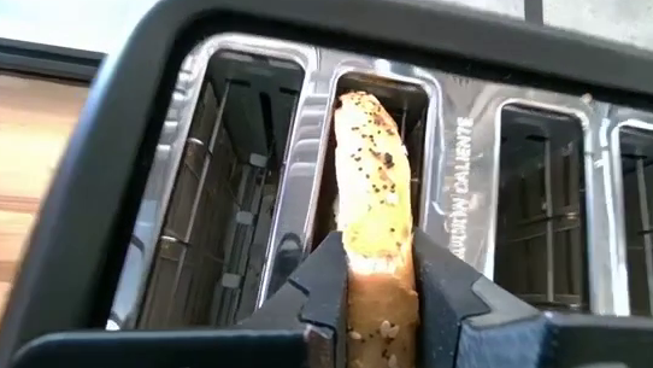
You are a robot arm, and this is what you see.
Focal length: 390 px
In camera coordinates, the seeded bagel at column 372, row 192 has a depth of 9.3 centimeters.
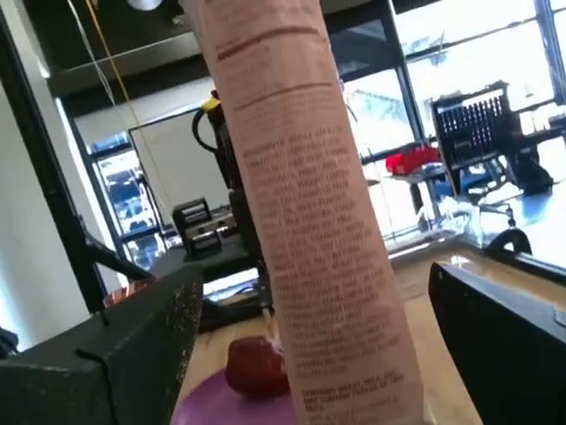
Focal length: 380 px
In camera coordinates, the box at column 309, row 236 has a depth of 13.7 centimeters.
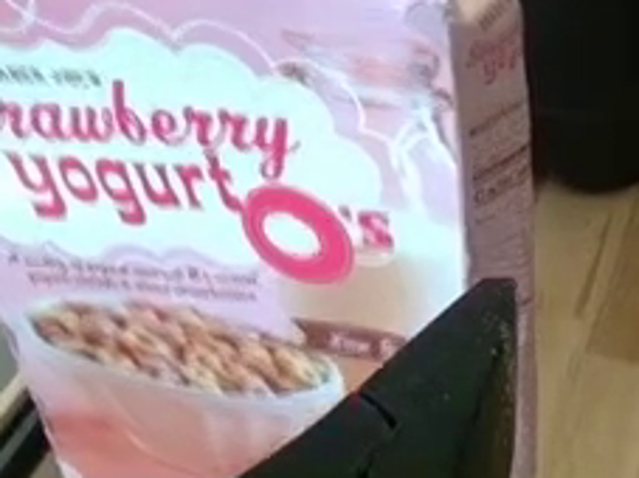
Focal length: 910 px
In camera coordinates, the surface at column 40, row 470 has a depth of 48.1 centimeters.
